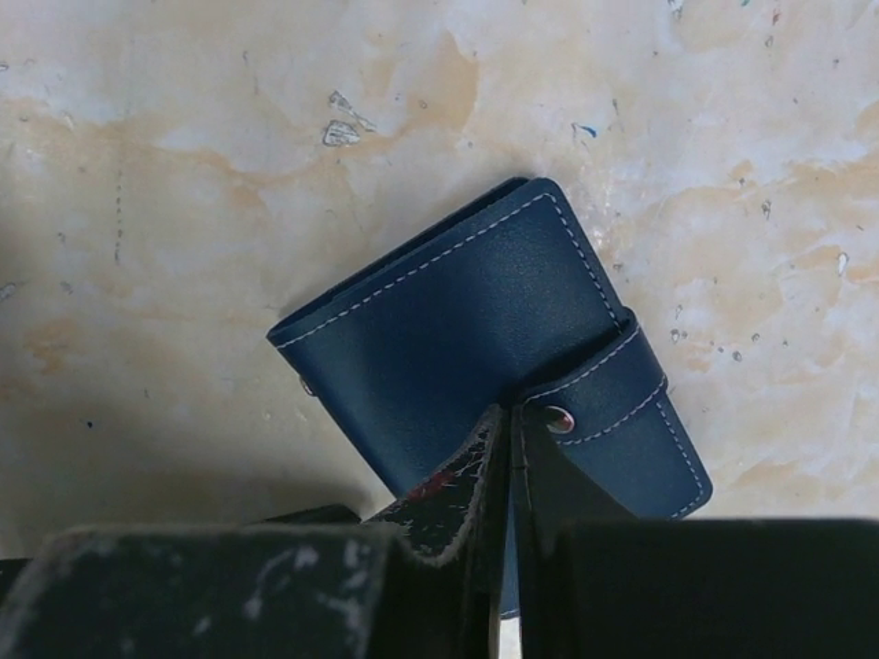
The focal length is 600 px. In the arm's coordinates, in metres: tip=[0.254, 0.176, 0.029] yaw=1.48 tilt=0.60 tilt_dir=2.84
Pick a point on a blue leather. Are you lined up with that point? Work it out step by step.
Blue leather: at (481, 321)
Where the gripper would land if lowered vertically: (504, 390)
Gap right in the picture ≈ -0.006 m
Gap up in the picture ≈ 0.023 m
Picture right, in the arm's axes = (cos(yaw), sin(yaw)) = (cos(1.48), sin(1.48)) = (0.091, 0.996)
Picture up, in the arm's axes = (-sin(yaw), cos(yaw)) = (-0.996, 0.091)
Move = gap right × picture right + gap up × picture up = -0.006 × (0.091, 0.996) + 0.023 × (-0.996, 0.091) = (-0.023, -0.004) m
Goal = tip + move = (0.254, 0.176) + (-0.023, -0.004) = (0.231, 0.172) m
Distance to move = √((-0.023)² + (-0.004)²) = 0.023 m
Lined up (within 0.02 m)? 0.023 ≥ 0.02, so no
